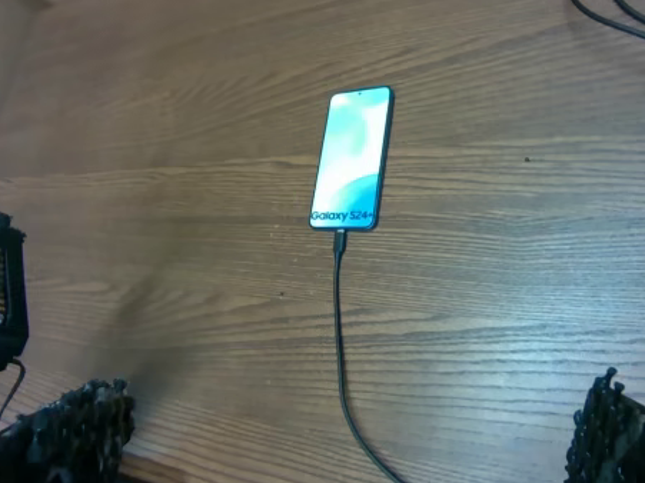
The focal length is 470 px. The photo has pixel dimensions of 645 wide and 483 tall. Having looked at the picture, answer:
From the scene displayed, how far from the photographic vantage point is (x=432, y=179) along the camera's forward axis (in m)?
0.437

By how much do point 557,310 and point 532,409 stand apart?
0.257ft

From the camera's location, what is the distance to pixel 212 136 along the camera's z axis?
1.998 feet

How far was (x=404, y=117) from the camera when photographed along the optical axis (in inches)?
18.64

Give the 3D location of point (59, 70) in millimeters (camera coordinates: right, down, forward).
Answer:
(-469, -306, 859)

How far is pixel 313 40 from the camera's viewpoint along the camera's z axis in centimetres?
57.0

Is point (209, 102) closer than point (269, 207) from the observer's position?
No

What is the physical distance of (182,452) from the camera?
0.496m

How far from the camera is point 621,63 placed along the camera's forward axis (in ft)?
1.243

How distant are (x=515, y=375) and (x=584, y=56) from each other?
0.288m

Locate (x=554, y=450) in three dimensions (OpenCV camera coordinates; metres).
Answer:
(0.170, 0.154, 0.328)

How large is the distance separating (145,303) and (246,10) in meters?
0.419

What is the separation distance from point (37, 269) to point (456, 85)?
0.648 meters

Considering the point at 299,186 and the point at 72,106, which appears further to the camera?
the point at 72,106

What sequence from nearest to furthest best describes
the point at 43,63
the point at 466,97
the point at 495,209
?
the point at 495,209
the point at 466,97
the point at 43,63

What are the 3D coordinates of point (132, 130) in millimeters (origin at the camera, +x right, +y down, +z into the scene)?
(-277, -163, 699)

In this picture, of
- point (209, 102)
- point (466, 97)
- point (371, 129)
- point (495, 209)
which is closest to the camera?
point (495, 209)

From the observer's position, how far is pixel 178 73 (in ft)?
2.244

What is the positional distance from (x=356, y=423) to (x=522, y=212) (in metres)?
0.235

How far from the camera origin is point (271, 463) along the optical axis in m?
0.441

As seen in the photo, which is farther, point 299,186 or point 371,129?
point 299,186

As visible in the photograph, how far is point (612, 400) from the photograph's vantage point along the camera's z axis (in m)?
0.082
